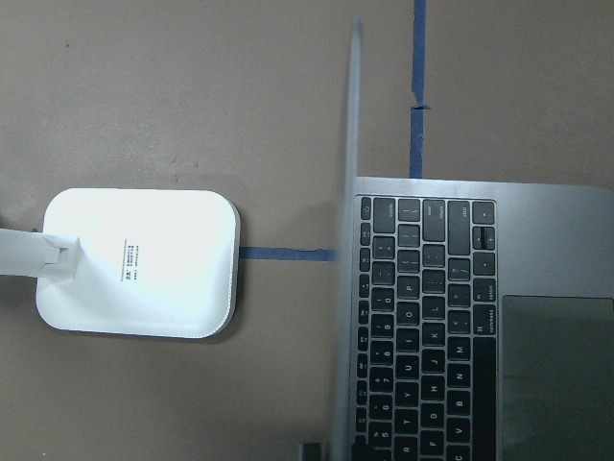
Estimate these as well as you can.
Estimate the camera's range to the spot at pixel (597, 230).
around 33.5 centimetres
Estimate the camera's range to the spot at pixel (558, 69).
around 35.5 centimetres
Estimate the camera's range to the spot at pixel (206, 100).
around 39.3 centimetres
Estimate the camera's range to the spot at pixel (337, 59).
around 38.2 centimetres
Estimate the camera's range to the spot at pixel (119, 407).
around 36.9 centimetres
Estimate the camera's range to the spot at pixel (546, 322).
around 33.2 centimetres
